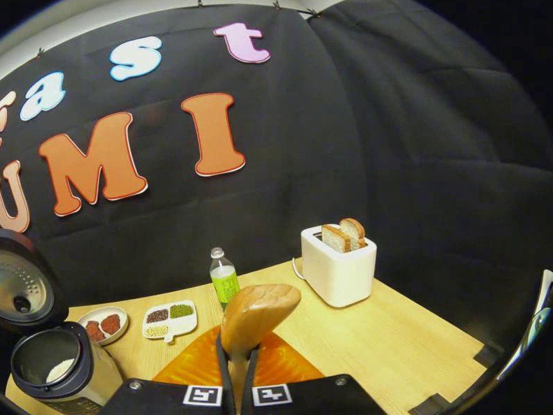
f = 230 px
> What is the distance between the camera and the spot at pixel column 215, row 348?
about 9.4 centimetres
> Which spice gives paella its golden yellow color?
Saffron
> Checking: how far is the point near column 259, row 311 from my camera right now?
about 9.3 centimetres
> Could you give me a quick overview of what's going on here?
A gripper is holding a tan-brown object over a light wooden table set with food and kitchen items. Behind the table hangs a dark cloth decorated with large colorful letters.
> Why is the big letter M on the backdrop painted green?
The big letter M is actually orange, not green.
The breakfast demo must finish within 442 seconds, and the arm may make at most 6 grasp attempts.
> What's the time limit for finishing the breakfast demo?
The breakfast demo must finish within 442 seconds.
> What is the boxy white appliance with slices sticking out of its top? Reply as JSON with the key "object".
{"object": "toaster"}
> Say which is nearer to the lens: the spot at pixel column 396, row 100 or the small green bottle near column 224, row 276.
the small green bottle near column 224, row 276
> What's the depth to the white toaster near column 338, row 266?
about 44.7 centimetres
